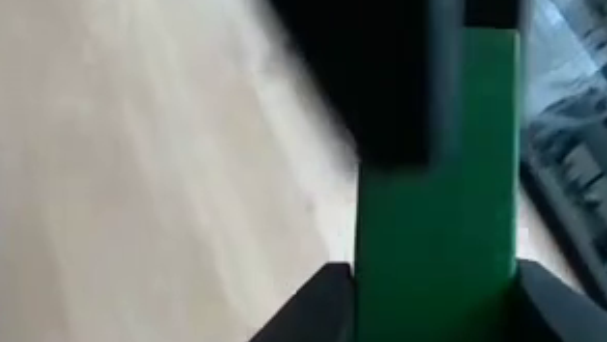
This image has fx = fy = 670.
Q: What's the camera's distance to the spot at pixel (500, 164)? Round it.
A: About 10 centimeters
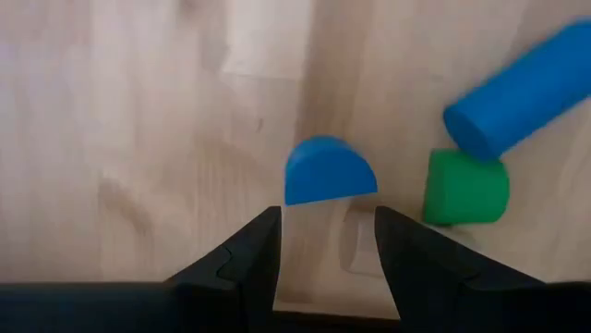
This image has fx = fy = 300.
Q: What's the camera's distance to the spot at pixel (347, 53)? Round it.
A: About 13 centimeters
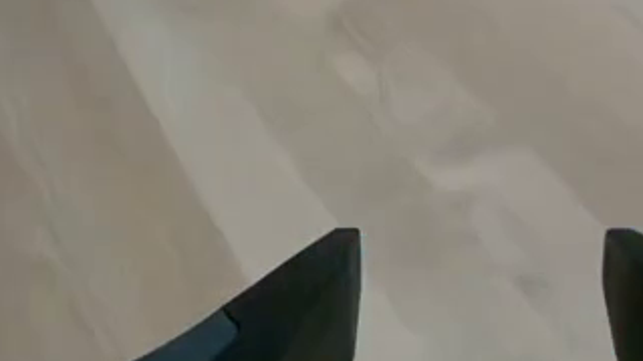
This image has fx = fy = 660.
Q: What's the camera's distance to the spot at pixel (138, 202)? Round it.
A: About 35 centimeters
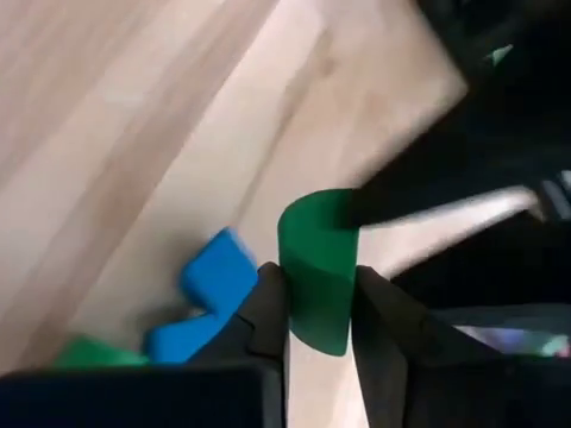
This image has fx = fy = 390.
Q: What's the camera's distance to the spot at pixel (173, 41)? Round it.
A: About 19 centimeters
